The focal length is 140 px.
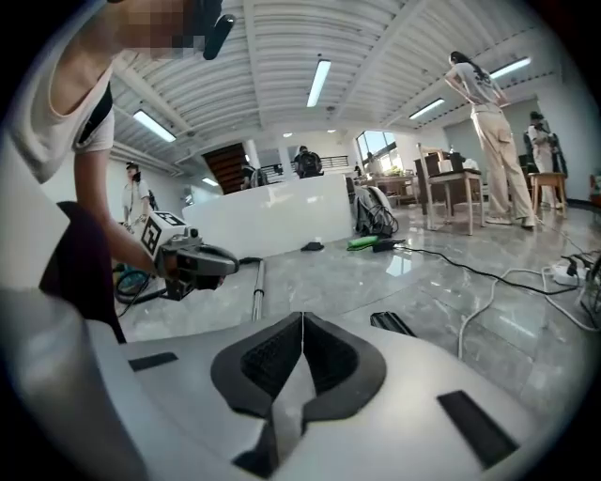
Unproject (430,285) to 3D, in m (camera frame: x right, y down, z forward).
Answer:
(0.414, 0.139, 0.355)

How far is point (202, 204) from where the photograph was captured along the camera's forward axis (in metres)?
1.018

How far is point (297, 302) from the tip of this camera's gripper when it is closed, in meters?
0.397

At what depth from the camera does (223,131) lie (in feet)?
9.469

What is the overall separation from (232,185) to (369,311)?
550.0cm

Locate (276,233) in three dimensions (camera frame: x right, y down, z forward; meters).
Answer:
(-0.207, -0.070, 1.146)

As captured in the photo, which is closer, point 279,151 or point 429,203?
point 429,203

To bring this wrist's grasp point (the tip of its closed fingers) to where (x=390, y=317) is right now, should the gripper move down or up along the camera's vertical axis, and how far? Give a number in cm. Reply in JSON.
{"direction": "down", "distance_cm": 11.5}

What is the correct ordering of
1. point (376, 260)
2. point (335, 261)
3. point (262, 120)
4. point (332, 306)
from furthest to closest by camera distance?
point (262, 120) → point (335, 261) → point (376, 260) → point (332, 306)

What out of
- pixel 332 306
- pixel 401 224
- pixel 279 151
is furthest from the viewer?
pixel 279 151

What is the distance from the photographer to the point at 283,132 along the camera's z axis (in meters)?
3.232

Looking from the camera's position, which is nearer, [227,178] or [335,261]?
[335,261]

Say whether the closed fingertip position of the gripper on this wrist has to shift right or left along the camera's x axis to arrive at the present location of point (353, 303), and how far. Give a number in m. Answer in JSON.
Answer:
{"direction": "right", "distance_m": 0.162}

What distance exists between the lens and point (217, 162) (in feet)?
12.346

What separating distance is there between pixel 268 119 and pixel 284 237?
3.631 metres

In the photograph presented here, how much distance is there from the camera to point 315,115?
3.125 meters

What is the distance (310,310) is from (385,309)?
217mm

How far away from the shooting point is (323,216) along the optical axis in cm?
119.0

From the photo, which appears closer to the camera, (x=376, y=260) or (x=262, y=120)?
(x=376, y=260)

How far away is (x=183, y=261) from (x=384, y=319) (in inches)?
15.94

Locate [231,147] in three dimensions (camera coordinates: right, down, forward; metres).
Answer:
(-2.076, -2.804, 3.487)

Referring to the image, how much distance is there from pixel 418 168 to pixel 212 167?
5.182 metres

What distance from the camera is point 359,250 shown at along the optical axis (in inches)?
33.47

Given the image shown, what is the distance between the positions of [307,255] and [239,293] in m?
0.530

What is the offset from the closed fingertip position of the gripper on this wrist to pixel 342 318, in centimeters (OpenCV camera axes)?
(11.6, 15.2, 24.3)

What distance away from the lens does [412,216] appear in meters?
1.618

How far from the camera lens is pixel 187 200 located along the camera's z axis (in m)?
4.178
